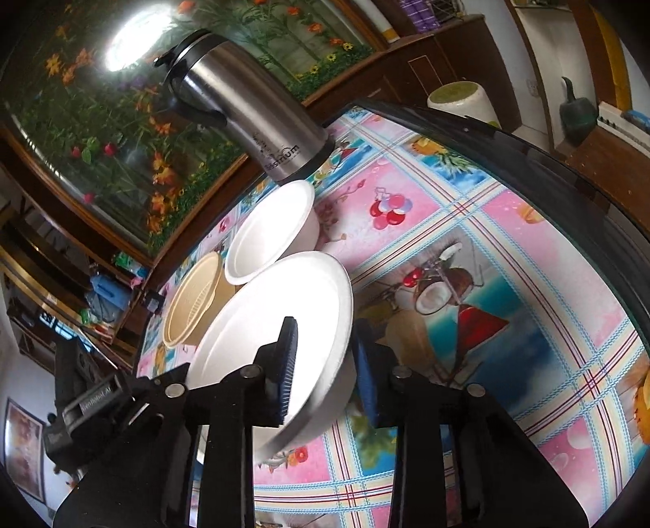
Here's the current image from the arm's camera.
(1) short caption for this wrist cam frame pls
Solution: Gripper over bowls on a colorful tablecloth
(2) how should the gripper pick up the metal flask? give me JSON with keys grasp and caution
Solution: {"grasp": "close on the handle or around the body, keep it upright", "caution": "may hold hot liquid, move slowly and don't tip it"}
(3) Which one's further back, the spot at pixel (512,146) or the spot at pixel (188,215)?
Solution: spot at pixel (188,215)
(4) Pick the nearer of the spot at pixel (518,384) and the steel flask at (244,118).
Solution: spot at pixel (518,384)
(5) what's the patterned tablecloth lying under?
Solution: It's under the bowls, the beige basket and the metal flask.
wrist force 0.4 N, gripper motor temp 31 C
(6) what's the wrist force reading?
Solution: 0.4 N
